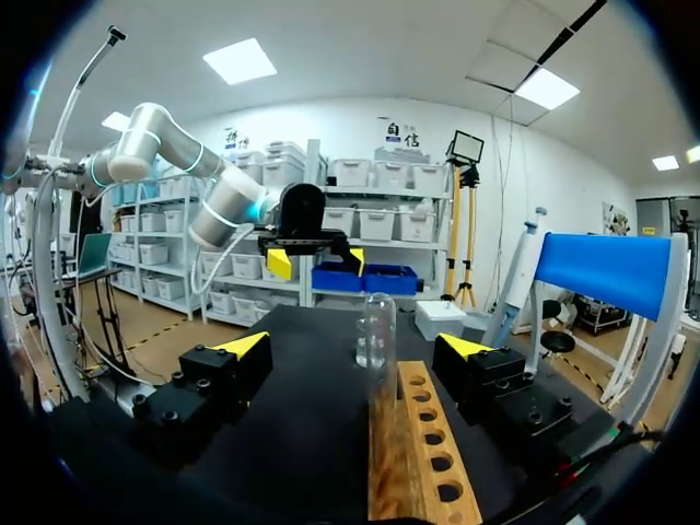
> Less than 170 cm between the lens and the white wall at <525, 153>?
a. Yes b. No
b. No
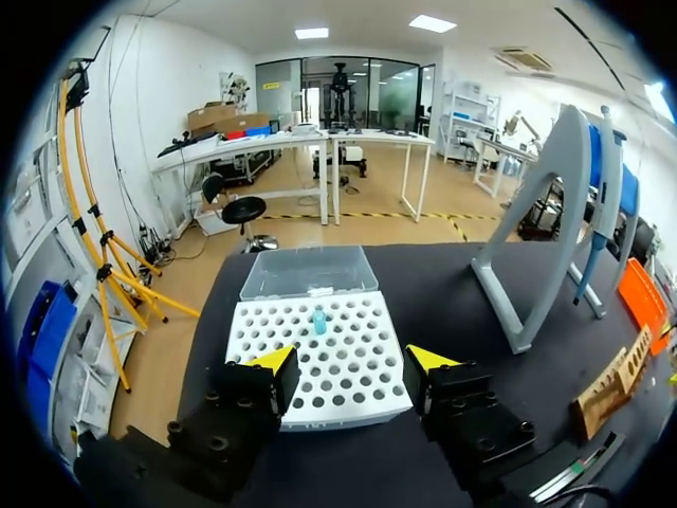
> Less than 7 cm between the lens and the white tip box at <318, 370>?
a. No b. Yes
a. No
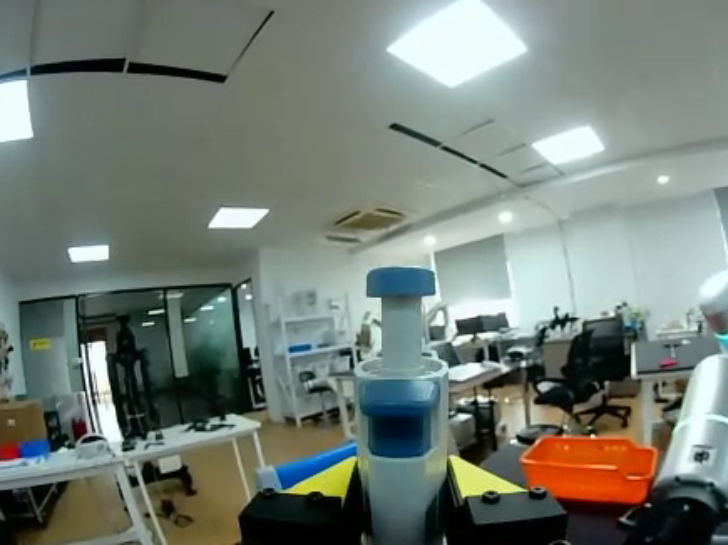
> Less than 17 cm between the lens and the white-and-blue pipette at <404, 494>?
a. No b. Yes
b. Yes
